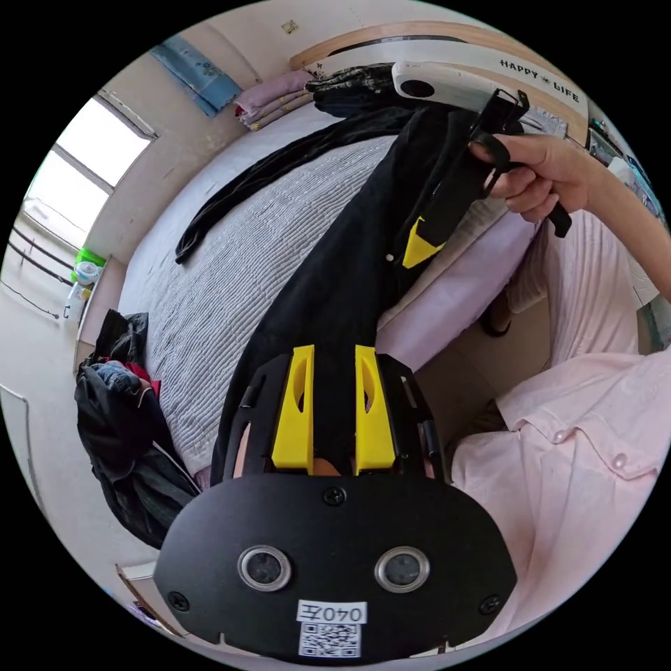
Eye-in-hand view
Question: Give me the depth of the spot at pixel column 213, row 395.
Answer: About 300mm.

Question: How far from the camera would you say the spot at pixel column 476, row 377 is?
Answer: About 678mm.

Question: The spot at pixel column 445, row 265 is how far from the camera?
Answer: About 224mm.

